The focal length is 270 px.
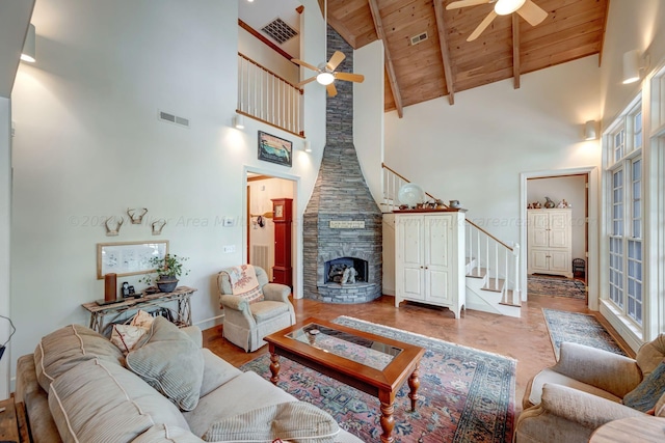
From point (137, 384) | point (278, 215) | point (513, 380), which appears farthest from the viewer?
point (278, 215)

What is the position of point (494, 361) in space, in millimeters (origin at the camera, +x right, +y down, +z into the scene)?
(1686, 1464, 2787)

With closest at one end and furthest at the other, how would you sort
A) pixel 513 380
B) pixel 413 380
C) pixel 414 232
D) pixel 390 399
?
pixel 390 399, pixel 413 380, pixel 513 380, pixel 414 232

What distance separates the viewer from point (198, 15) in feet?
11.9

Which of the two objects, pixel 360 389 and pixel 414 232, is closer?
pixel 360 389

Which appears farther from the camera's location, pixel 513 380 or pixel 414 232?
pixel 414 232

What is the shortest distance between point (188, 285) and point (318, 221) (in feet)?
7.80

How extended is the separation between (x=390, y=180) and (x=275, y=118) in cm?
259

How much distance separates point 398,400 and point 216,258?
2899 mm

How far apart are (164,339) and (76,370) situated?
1.41 ft

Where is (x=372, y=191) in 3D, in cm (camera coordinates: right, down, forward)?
(83, -62, 552)

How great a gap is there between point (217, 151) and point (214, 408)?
325 cm

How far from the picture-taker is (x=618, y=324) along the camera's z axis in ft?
11.3

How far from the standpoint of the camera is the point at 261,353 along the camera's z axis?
2.96 meters

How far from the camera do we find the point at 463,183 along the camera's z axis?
5574 millimetres

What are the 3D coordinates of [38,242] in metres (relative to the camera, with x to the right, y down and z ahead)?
(-2.66, 0.19, 2.42)

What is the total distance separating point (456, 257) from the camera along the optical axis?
414 cm

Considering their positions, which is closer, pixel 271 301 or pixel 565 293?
pixel 271 301

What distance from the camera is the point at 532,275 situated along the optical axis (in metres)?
7.42

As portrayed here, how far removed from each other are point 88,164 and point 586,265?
285 inches

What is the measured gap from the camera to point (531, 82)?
5008 millimetres

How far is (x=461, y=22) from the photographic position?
4.71 metres

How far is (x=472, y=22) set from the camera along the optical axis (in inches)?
183
